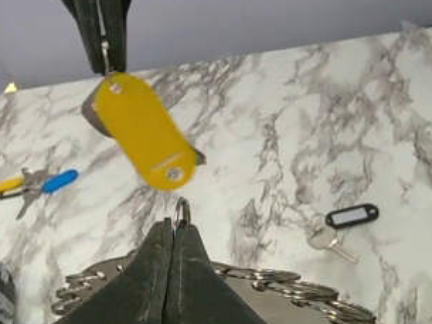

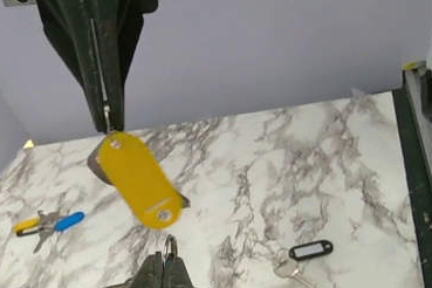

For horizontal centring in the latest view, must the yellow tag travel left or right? right
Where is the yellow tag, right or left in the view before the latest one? left
